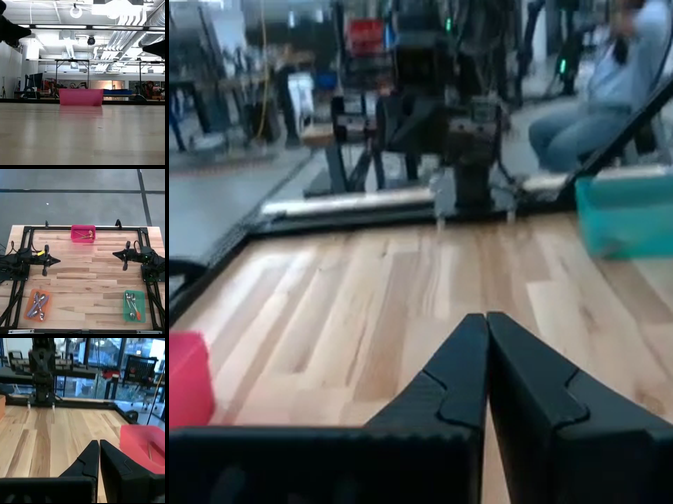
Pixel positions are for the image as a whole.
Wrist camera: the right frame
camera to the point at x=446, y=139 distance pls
18.2in, roughly.
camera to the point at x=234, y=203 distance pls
152.1in, roughly.
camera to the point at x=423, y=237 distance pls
26.5in, roughly.
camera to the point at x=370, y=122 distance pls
19.3in, roughly.
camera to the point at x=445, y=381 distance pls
2.7in, roughly.
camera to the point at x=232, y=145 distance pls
209.0in, roughly.
